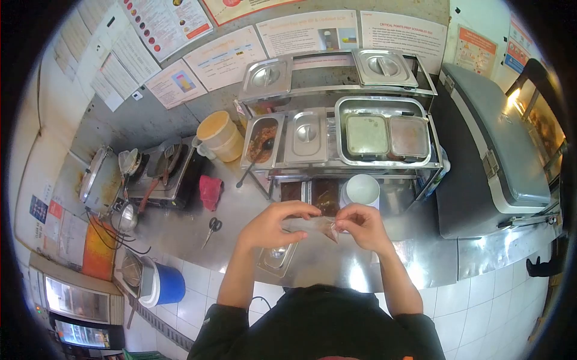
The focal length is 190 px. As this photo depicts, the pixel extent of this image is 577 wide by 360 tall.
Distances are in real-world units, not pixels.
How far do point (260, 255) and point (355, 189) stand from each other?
0.392 meters

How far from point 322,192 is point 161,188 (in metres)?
0.770

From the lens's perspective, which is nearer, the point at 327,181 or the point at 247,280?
the point at 247,280

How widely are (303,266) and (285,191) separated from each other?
0.912 ft

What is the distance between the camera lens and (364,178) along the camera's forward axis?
0.555 m

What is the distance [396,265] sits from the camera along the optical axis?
305mm

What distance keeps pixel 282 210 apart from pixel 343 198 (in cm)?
35.4

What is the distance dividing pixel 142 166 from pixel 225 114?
0.815m

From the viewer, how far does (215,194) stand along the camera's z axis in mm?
759

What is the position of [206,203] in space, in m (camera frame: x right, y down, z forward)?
(-0.373, 0.061, 0.739)

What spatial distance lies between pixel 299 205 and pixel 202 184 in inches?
24.80

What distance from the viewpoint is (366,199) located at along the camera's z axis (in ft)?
1.850

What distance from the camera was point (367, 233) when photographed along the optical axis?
31.1 centimetres

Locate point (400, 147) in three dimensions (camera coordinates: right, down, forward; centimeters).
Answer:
(25.7, -10.1, 37.9)

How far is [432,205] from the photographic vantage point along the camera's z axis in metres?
0.530

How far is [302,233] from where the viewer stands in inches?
12.63

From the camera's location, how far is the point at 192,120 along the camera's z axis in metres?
0.805

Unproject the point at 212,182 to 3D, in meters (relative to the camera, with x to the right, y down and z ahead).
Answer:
(-0.362, -0.034, 0.789)

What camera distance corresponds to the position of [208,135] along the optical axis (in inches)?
26.70

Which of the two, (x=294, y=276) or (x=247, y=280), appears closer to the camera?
(x=247, y=280)
